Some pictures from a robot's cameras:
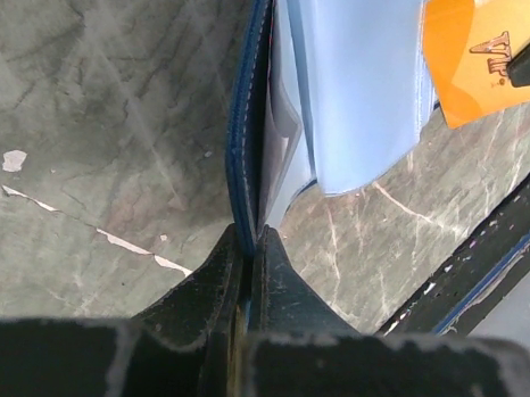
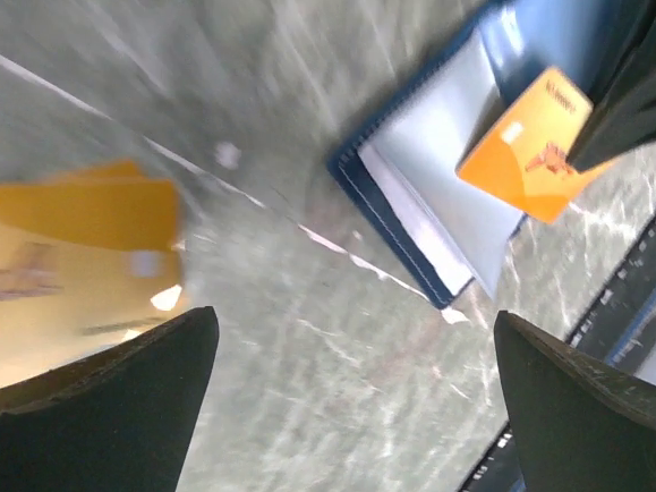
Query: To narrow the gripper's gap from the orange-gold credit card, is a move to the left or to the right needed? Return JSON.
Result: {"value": "right"}
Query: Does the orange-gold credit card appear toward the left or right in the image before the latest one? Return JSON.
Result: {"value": "right"}
